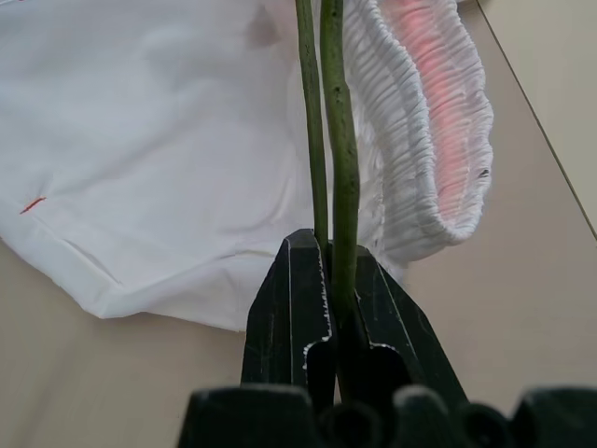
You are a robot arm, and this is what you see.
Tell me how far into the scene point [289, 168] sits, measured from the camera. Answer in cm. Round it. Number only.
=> 20
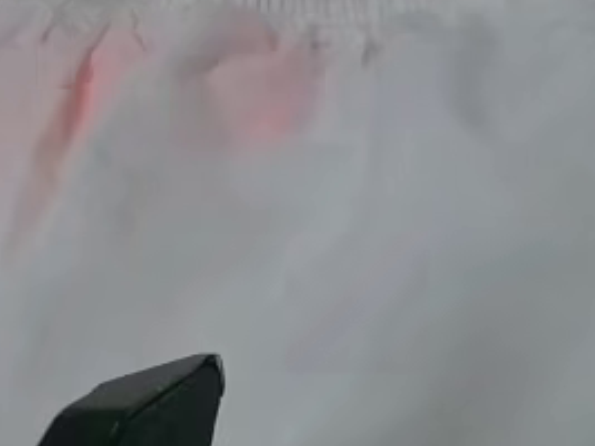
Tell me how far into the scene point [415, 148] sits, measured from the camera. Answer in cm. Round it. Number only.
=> 21
